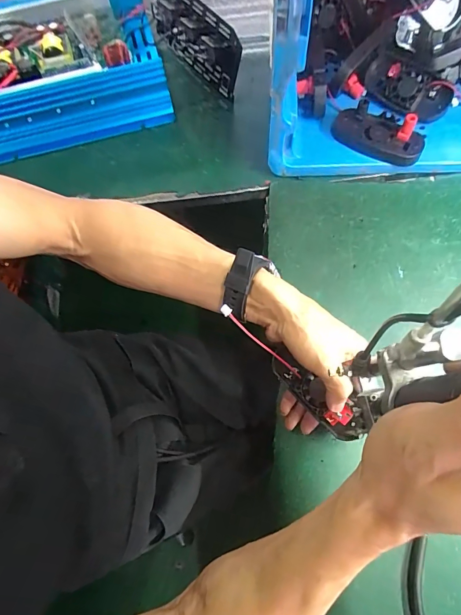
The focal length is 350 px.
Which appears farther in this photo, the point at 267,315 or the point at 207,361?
the point at 207,361

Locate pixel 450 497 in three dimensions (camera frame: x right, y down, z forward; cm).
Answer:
(8.3, 7.1, 12.1)

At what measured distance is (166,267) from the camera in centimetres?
38.2

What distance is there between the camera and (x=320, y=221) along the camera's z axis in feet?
1.583

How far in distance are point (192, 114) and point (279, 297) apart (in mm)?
370

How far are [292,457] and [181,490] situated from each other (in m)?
0.155

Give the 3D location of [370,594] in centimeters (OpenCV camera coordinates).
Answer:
(13.3, 27.3, 29.3)

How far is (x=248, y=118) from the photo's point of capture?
1.933ft

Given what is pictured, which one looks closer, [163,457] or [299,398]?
[299,398]

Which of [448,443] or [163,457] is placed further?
[163,457]

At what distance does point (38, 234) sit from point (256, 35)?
1.691ft

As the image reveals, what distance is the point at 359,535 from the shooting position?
6.51 inches

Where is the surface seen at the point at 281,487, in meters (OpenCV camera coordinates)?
(0.055, 0.194, 0.351)

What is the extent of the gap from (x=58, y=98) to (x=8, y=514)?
520 millimetres

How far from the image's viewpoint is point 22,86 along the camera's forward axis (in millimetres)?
525

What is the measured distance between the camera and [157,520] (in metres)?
0.413

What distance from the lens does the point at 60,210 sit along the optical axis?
0.397 meters

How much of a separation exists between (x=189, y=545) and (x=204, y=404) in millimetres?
686

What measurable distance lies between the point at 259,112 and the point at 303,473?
523 millimetres

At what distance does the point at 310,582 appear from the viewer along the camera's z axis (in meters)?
0.187

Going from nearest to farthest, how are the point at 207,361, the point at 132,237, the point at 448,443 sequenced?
the point at 448,443 → the point at 132,237 → the point at 207,361

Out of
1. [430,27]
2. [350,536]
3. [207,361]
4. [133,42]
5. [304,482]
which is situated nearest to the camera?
[350,536]

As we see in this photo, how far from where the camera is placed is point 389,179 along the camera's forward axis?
513mm
